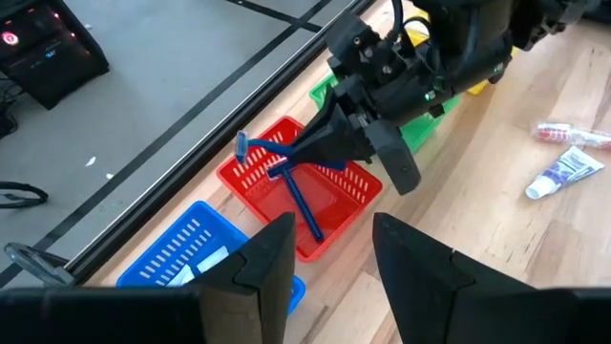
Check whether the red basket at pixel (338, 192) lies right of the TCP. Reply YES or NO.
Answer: YES
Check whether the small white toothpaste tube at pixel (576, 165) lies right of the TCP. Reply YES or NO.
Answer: YES
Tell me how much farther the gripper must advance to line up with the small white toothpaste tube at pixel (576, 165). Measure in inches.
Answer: 9.2 inches
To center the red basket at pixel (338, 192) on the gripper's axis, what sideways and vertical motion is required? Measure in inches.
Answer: right 1.0 inches / down 3.6 inches
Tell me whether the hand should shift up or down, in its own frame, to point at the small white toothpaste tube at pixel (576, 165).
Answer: down
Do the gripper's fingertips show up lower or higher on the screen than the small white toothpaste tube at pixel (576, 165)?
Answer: lower
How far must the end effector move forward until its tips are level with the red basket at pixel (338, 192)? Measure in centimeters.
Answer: 24.8 centimeters
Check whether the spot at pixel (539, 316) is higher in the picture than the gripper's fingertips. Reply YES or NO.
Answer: NO
